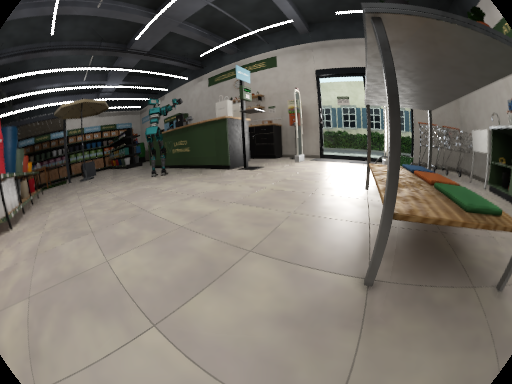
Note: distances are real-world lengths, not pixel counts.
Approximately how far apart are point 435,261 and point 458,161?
180.98 inches

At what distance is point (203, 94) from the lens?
583.7 centimetres

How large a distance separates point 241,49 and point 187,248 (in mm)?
6159

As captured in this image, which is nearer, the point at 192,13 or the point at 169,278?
the point at 169,278

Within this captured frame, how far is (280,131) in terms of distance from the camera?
4634mm

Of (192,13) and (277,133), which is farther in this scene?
(277,133)

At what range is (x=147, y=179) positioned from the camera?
2.625 meters

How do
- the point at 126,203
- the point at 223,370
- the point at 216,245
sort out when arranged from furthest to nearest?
the point at 126,203 → the point at 216,245 → the point at 223,370

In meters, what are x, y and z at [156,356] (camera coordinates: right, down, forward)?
(-0.221, 0.365, 0.244)

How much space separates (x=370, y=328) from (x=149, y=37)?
5.749 m

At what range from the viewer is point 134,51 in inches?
127.49

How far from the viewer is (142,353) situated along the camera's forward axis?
0.789 ft

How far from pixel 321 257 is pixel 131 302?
26.11 inches

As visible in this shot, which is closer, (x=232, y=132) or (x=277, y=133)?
(x=232, y=132)

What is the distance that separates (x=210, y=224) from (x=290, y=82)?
461.1 cm

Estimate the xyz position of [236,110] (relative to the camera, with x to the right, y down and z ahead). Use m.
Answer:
(-0.353, -1.477, 3.078)

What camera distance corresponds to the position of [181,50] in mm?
4384

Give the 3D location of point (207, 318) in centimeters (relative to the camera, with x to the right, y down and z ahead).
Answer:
(-12.4, 32.4, 37.9)

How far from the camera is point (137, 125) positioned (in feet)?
28.981

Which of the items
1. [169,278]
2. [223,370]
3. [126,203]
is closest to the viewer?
[223,370]

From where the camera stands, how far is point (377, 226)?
0.785 m

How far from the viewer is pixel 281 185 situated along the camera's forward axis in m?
1.737

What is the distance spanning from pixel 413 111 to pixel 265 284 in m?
4.709
